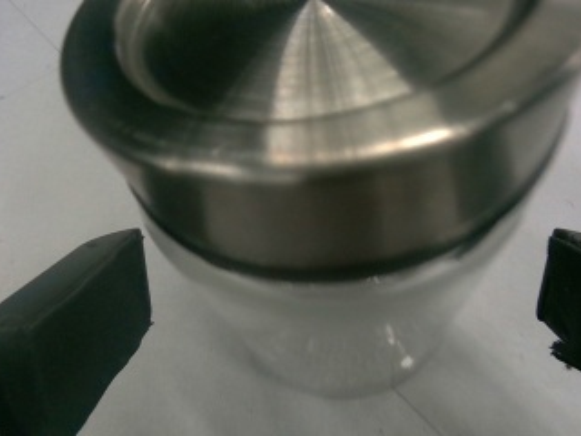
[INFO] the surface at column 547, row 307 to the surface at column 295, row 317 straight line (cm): 7.8
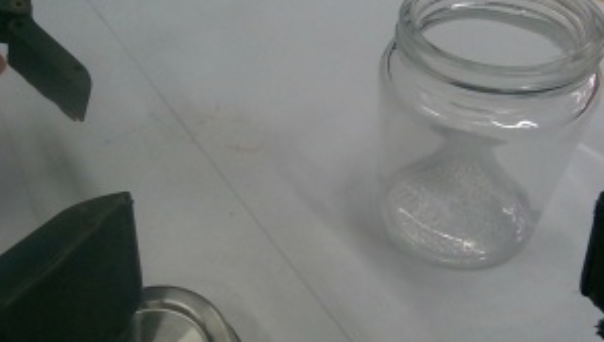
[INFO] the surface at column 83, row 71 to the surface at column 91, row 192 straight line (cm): 8.5
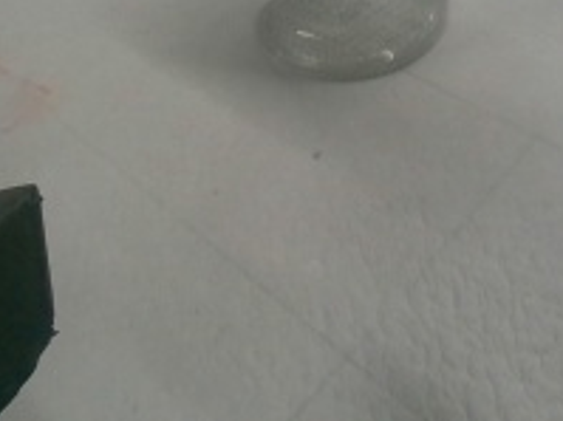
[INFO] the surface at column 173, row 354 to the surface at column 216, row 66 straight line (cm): 11.0
